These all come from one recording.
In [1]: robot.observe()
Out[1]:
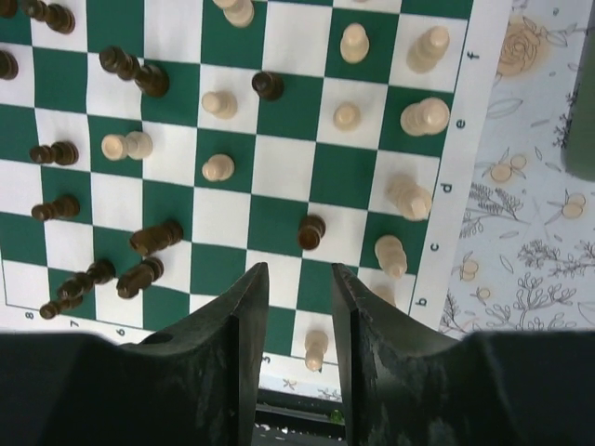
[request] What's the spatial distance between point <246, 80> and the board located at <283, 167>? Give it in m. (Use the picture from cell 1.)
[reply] 0.056
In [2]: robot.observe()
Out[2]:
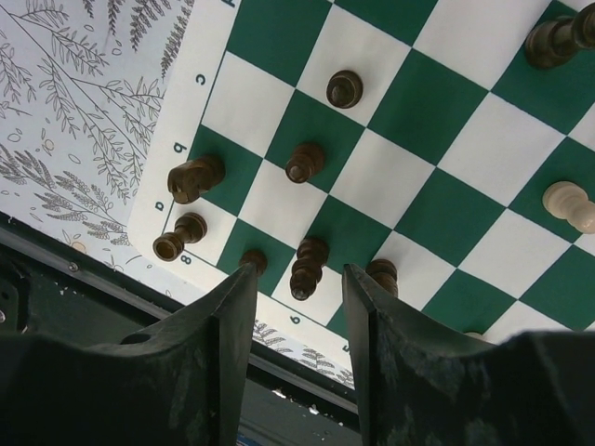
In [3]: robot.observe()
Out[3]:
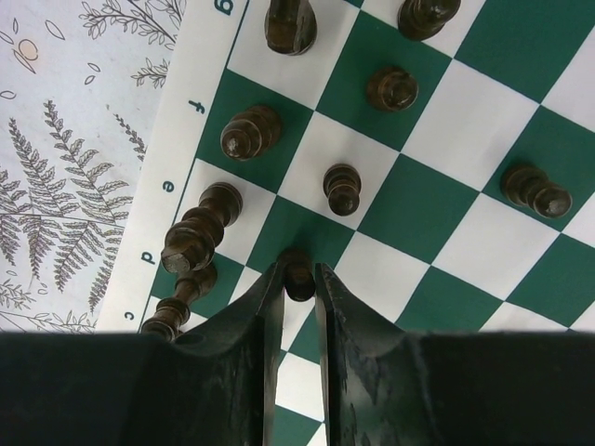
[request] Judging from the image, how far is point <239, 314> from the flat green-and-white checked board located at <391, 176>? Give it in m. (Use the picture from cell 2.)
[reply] 0.100
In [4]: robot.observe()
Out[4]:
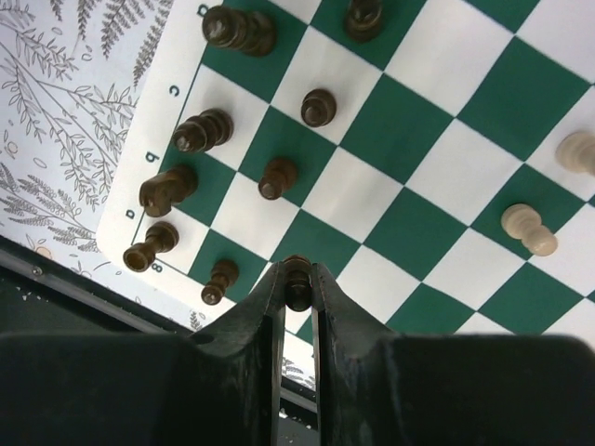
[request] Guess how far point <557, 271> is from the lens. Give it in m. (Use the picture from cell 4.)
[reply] 0.180
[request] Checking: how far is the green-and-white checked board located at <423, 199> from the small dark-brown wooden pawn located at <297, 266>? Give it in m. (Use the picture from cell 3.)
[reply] 0.058
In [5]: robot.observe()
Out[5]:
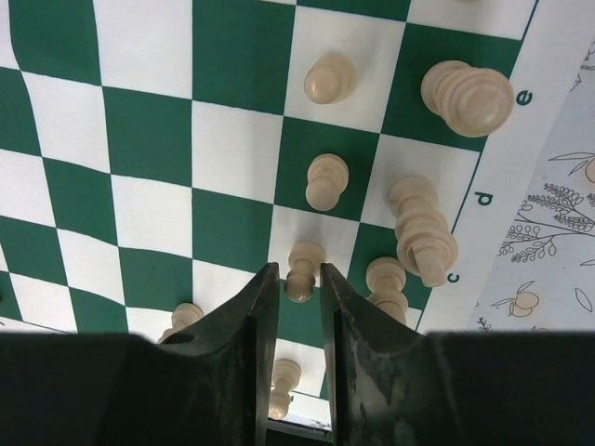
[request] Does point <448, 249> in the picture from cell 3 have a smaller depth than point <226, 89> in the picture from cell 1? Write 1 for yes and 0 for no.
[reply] 1
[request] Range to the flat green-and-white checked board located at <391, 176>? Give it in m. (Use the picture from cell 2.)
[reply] 0.174
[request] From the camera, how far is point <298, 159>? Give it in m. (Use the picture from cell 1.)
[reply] 0.223
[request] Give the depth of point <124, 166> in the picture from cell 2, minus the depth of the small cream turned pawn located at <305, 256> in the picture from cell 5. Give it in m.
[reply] 0.049
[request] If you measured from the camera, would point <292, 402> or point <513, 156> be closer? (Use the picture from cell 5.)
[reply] point <513, 156>
